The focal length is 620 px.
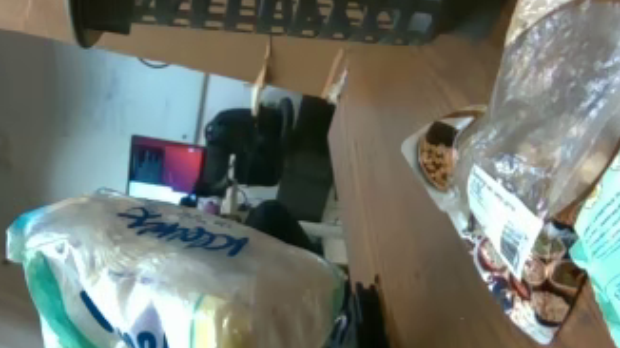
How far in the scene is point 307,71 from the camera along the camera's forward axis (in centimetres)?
94.6

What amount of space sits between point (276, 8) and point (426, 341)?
25.7 centimetres

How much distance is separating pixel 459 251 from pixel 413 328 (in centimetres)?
8.6

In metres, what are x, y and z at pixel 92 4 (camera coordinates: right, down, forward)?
(-0.135, -0.104, 0.380)

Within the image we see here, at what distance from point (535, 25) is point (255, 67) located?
65.6cm

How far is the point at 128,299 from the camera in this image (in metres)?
0.090

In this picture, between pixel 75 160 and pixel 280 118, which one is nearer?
pixel 280 118

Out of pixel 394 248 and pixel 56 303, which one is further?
pixel 394 248

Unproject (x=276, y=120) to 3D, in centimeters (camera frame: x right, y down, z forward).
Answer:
(-23.6, -35.6, 426.4)

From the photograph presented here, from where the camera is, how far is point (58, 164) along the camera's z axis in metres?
4.728

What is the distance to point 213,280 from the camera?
8.7 cm

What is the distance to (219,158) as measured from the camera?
3.377 metres

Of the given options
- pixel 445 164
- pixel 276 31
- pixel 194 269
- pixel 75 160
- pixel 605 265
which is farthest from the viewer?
pixel 75 160

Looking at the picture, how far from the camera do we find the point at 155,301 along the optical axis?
8.7 cm

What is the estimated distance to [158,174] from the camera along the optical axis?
124.94 inches

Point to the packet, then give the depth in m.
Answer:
(181, 331), 0.083 m

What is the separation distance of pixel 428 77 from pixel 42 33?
1.873ft

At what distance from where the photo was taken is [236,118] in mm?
4450
